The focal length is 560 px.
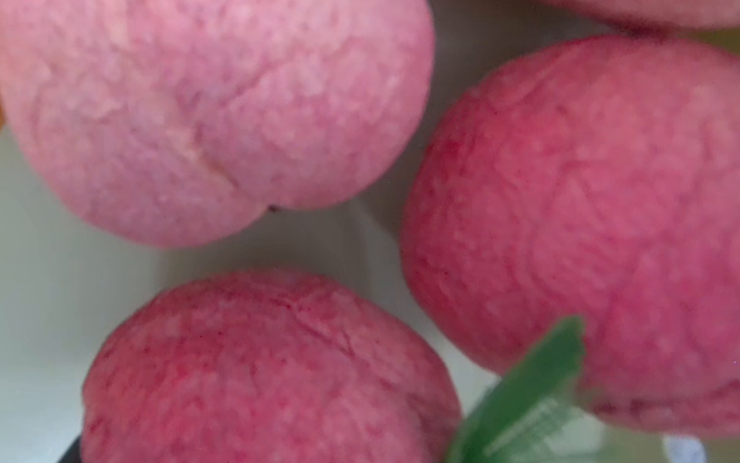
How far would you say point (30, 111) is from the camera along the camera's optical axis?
6.0 cm

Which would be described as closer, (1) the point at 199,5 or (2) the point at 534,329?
(1) the point at 199,5

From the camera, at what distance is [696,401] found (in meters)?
0.09

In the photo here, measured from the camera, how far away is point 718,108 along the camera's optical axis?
0.08m

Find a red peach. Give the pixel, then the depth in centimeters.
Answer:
(267, 423), 7.1 centimeters

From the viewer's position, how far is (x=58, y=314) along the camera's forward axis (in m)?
0.12

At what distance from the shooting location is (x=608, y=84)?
0.08 metres

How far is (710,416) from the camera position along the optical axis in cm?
8.8

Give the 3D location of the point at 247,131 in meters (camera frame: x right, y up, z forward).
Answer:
(-0.015, 0.011, 0.063)

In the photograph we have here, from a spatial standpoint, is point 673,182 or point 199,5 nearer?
point 199,5

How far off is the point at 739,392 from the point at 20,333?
12.7 centimetres

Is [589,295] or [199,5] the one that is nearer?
[199,5]

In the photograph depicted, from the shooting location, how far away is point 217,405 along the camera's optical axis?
0.236 feet

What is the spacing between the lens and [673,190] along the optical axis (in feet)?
0.25

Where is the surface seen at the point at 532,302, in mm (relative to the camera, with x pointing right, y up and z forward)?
(21, -8, 82)

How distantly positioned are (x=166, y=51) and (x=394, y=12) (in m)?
0.03

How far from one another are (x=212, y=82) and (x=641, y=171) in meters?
0.05
